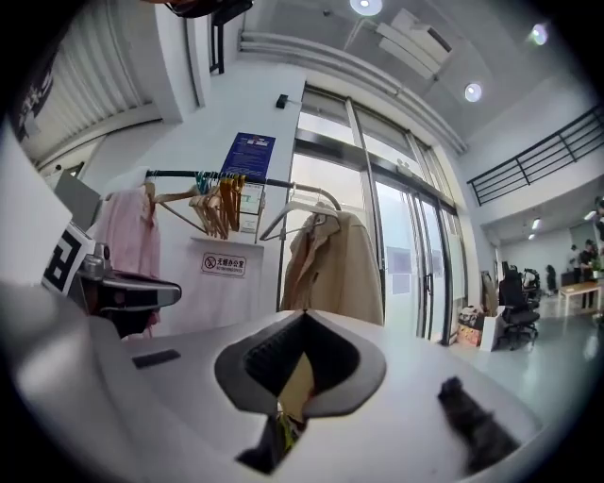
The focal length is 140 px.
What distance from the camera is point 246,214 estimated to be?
2.533 ft

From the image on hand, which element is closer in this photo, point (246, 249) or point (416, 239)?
point (246, 249)

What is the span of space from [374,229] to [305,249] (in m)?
1.07

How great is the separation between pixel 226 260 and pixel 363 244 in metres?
0.71

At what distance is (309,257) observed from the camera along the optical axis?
442 millimetres

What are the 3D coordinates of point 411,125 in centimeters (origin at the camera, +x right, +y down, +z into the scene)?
(255.9, -275.3, 234.4)

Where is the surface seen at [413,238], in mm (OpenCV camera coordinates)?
(1445, -40, 1598)

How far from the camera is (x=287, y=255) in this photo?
983mm

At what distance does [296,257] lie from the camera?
0.55 meters

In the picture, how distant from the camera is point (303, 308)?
17.07 inches

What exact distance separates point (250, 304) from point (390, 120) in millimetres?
4265

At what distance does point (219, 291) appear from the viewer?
2.247ft

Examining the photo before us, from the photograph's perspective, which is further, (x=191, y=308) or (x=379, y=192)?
(x=379, y=192)

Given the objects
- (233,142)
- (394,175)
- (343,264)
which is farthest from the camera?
(394,175)

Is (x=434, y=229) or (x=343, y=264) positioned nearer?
(x=343, y=264)

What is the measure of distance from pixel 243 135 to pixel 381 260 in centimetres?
163.2

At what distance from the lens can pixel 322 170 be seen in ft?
4.88

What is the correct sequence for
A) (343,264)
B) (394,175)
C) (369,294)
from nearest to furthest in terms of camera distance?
(369,294) → (343,264) → (394,175)

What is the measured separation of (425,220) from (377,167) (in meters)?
1.01

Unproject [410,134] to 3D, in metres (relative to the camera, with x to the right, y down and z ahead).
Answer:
(2.564, -2.578, 2.467)

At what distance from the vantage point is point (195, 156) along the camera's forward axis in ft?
2.55

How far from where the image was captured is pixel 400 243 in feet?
4.95

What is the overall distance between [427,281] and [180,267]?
2.42 m
